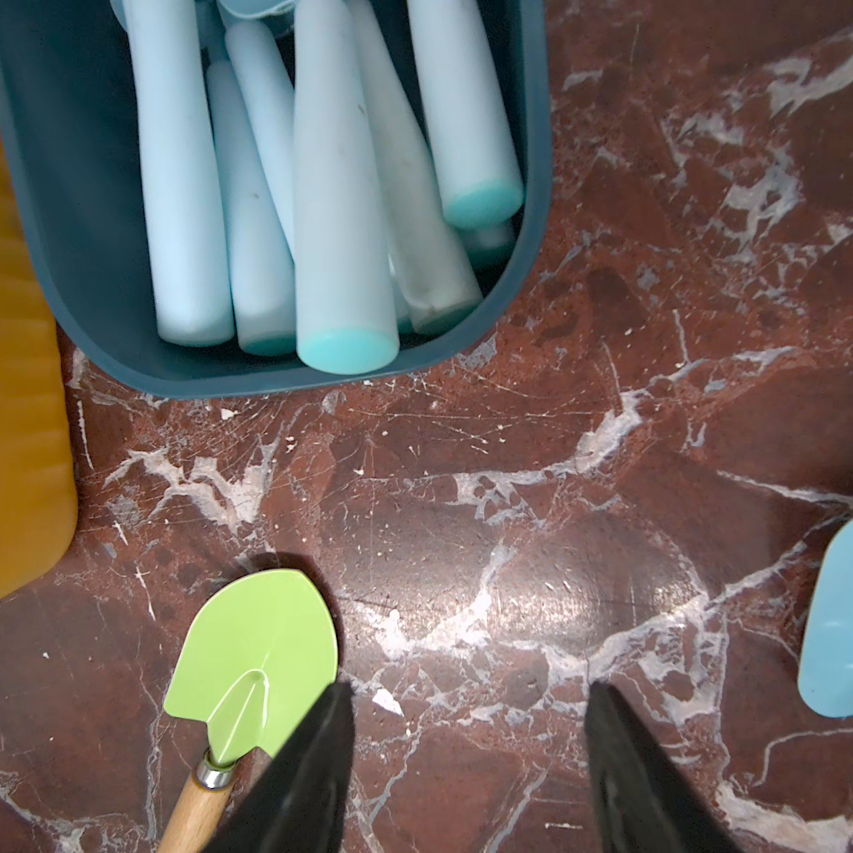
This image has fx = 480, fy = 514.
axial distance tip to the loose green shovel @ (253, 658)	102 millimetres
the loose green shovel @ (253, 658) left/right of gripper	left
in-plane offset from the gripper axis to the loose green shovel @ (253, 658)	left by 109 millimetres; down by 114 millimetres
